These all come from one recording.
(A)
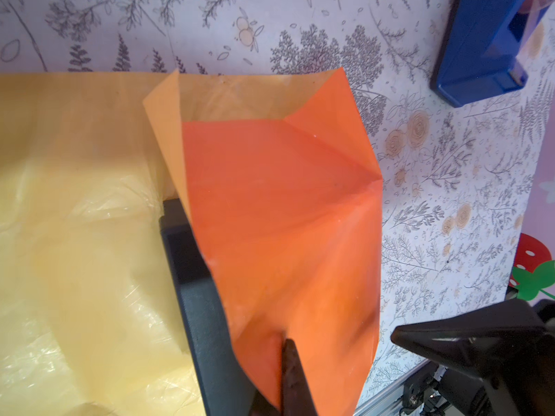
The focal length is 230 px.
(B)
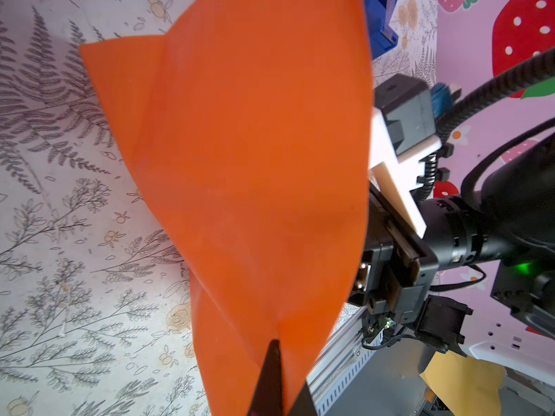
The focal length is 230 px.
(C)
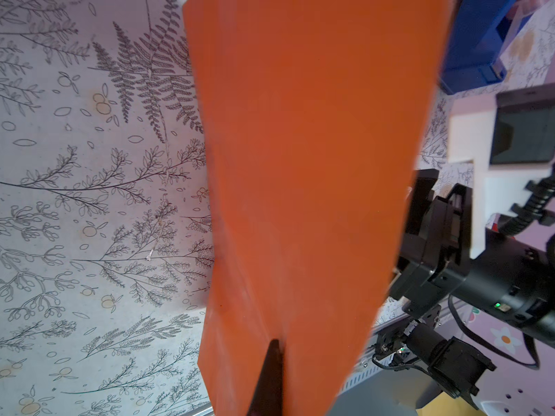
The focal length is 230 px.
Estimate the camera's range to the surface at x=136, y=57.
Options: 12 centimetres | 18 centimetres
18 centimetres

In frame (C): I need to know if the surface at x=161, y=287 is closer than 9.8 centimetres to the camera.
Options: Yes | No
No

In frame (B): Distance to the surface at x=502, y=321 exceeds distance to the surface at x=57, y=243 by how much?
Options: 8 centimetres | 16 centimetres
16 centimetres

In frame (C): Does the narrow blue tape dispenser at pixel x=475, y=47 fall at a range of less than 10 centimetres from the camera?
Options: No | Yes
No

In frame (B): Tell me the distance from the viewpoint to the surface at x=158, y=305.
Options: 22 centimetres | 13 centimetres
22 centimetres

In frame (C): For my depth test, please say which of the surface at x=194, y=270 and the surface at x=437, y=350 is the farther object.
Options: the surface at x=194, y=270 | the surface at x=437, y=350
the surface at x=437, y=350

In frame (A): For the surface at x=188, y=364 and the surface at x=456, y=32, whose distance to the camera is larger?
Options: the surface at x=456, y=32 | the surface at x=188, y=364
the surface at x=456, y=32

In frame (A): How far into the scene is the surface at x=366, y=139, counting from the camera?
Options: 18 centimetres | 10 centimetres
18 centimetres

